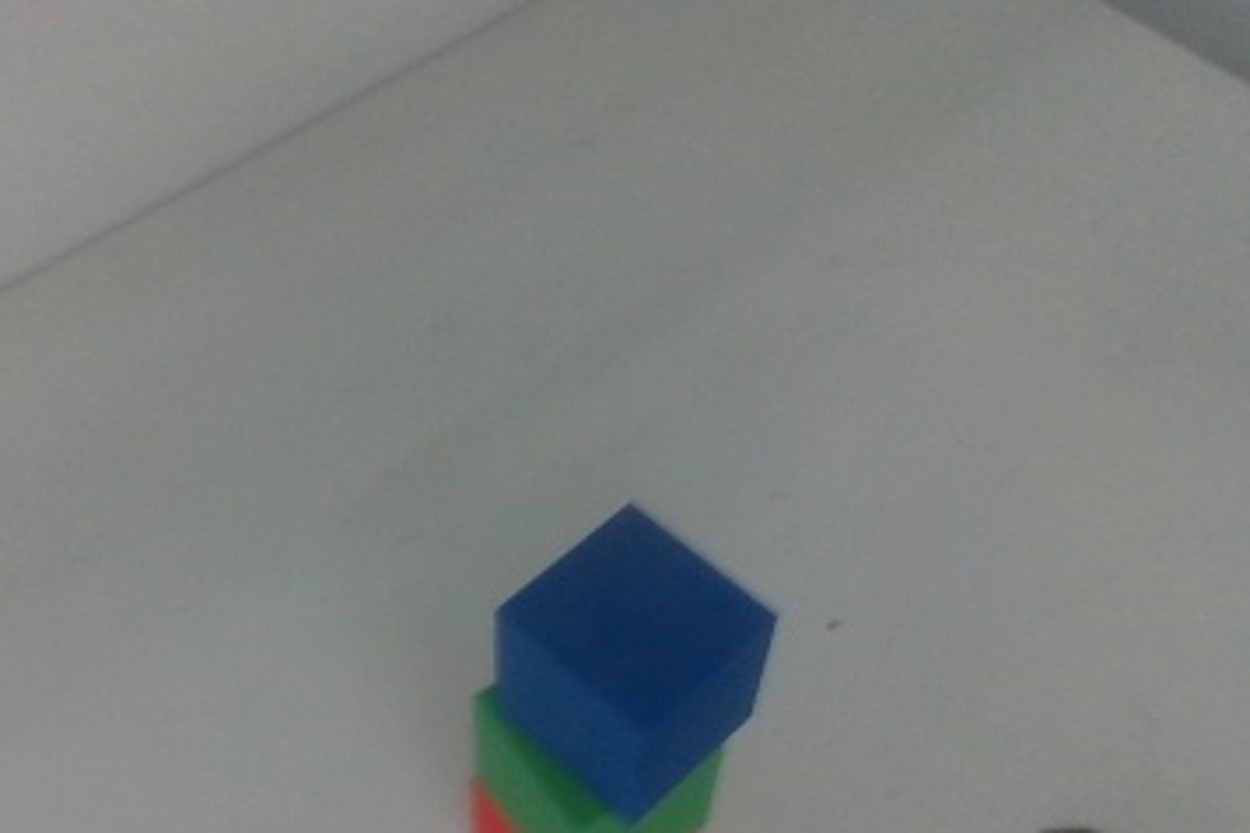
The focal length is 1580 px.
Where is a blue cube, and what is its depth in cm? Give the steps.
Pixel: (635, 635)
Edges: (540, 745), (714, 572)
Size in the image = √((714 - 540)² + (745 - 572)²) = 245 px
Real size ≈ 6.4 cm
Depth = focal length · real size / size in the image = 1580 · 6.4 / 245 = 41.3 cm
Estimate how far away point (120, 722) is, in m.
0.541
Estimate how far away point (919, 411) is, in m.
0.632
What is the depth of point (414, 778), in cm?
52.5
